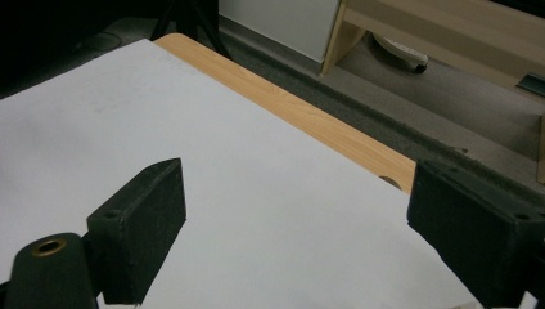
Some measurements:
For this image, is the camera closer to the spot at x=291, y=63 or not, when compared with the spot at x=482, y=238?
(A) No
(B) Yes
A
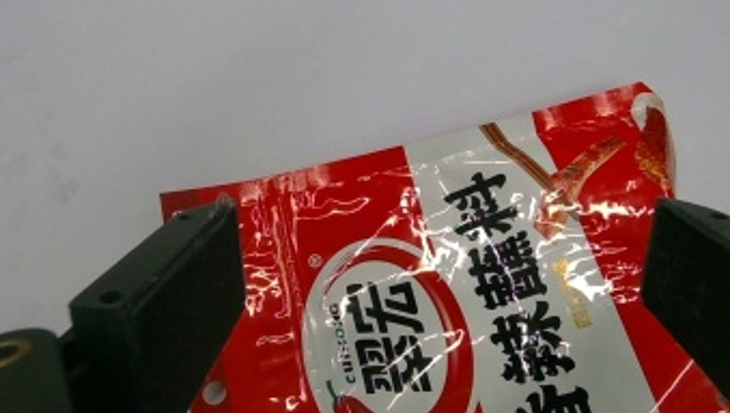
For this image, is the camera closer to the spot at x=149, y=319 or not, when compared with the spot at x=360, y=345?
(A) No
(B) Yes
B
